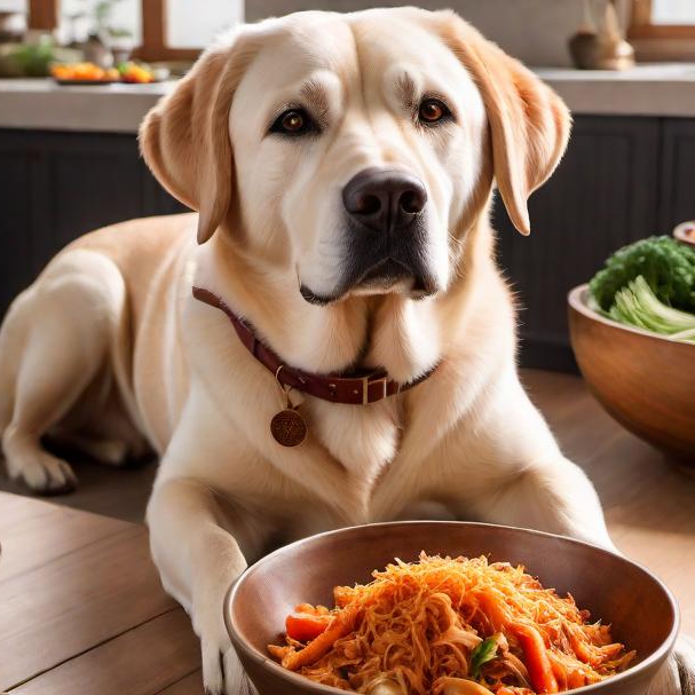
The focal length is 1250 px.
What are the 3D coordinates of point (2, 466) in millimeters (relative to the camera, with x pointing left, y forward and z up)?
(803, 2892, -277)

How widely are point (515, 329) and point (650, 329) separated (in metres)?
0.20

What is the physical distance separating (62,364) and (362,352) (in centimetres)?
114

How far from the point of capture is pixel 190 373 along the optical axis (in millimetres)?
1598

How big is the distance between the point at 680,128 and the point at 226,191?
106 inches

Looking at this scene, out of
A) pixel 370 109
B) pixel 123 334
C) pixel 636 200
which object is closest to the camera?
pixel 370 109

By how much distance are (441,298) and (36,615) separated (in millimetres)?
574

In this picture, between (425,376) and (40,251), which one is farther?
(40,251)

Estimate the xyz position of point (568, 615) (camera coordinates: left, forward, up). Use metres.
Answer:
(-0.18, 1.01, -0.21)

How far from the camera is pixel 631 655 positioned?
0.98 m

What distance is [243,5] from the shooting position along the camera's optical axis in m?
5.41

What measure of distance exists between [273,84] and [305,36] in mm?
70

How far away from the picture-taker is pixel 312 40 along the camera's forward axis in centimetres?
140

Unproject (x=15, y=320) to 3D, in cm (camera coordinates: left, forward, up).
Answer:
(68, 252, 6)

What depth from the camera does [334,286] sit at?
132 centimetres

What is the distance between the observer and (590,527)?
1.36 meters

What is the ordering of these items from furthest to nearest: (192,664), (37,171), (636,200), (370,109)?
(37,171), (636,200), (370,109), (192,664)

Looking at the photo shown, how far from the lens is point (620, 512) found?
1.57m

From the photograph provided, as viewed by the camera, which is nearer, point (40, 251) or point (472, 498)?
point (472, 498)

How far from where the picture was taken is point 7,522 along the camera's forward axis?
4.81ft

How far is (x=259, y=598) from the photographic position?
1.03 meters

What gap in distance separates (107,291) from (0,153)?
8.75 ft
